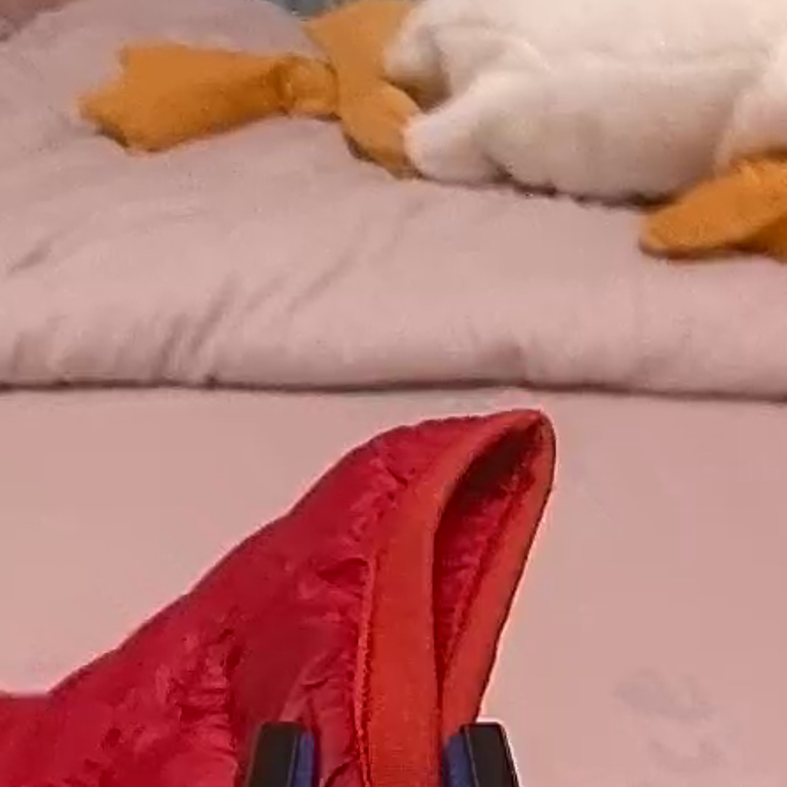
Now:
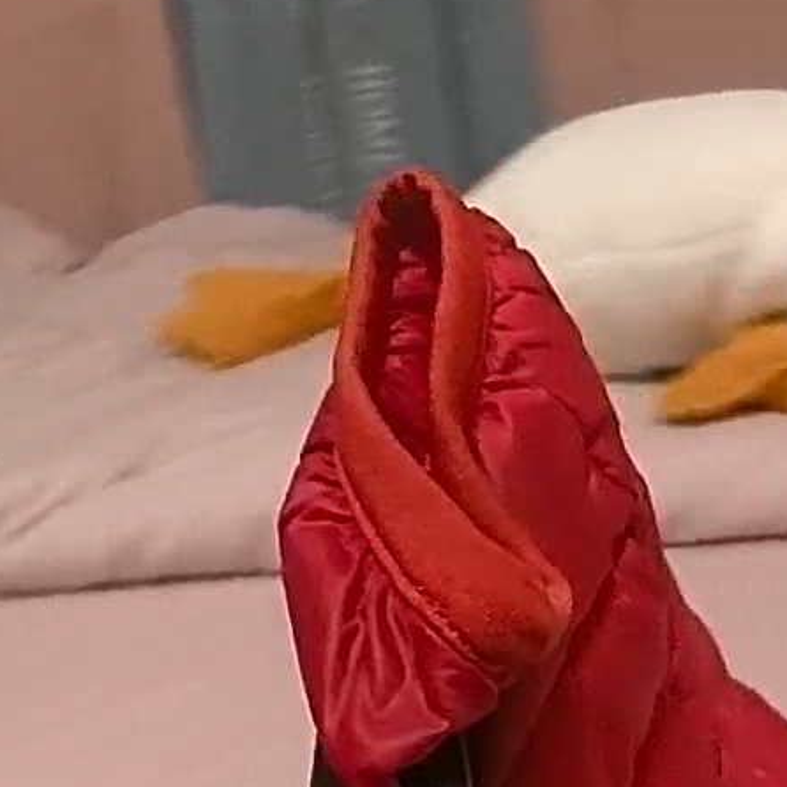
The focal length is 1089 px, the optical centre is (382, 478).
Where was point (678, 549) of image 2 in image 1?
[654, 400]
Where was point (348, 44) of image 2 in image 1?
out of view
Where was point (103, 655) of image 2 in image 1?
out of view
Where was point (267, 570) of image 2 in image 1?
[182, 382]
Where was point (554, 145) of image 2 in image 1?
out of view
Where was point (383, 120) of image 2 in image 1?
out of view
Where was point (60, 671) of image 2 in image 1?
out of view
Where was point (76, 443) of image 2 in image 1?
out of view
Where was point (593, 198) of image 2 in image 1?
out of view
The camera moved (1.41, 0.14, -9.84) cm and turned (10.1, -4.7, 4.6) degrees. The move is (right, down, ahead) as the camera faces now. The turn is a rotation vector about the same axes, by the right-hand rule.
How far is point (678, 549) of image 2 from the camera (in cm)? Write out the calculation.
In image 1: (654, 400)
Lens distortion: too large to triangulate
Depth ~ 71.7 cm
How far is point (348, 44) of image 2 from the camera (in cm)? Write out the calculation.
In image 1: out of view, so can't triangulate
Depth ~ 134.9 cm
